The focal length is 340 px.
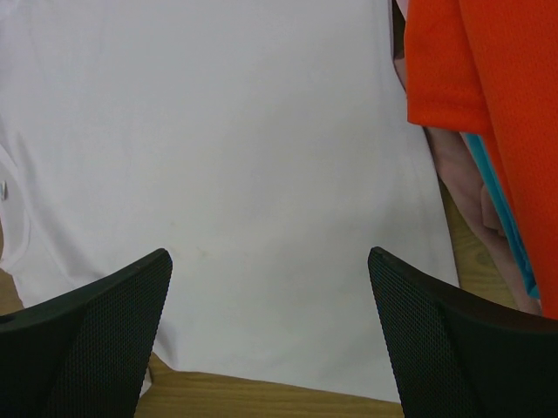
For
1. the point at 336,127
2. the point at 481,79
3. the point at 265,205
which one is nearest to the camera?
the point at 481,79

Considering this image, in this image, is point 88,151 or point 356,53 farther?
point 88,151

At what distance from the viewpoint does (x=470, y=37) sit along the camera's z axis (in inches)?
4.80

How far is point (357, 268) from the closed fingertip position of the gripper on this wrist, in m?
0.113

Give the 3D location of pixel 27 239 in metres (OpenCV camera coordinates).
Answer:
(-0.338, 0.039, 0.451)

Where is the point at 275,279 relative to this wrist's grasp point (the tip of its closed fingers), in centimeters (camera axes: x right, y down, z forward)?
(0.2, 3.5, 12.6)

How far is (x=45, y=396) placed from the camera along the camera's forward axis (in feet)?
0.235

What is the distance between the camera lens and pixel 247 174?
10.91 inches

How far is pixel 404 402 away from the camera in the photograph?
108 millimetres

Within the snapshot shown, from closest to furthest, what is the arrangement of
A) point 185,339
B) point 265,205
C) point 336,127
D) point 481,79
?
1. point 481,79
2. point 336,127
3. point 265,205
4. point 185,339

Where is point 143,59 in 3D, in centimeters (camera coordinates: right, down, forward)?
(-12.9, -14.2, 31.8)

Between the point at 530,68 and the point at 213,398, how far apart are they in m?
0.342

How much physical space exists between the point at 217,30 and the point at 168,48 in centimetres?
5.5

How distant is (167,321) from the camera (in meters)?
0.340

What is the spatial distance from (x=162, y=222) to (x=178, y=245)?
0.092 ft

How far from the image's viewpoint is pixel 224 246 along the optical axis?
0.295 meters

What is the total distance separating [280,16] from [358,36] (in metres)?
0.063

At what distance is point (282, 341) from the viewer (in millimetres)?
279

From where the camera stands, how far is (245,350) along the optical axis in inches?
11.71

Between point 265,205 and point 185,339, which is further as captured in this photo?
point 185,339

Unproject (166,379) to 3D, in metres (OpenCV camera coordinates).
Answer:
(-0.118, 0.174, 0.351)

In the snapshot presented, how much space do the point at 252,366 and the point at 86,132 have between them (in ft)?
0.976

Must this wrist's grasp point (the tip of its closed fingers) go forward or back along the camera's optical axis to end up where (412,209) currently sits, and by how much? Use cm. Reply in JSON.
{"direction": "forward", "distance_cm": 7.2}

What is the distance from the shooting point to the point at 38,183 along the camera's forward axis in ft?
1.389

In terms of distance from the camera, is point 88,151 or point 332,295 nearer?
point 332,295

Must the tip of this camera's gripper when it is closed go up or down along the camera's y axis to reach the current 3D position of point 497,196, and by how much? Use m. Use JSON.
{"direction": "up", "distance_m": 0.026}

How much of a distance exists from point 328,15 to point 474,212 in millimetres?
161
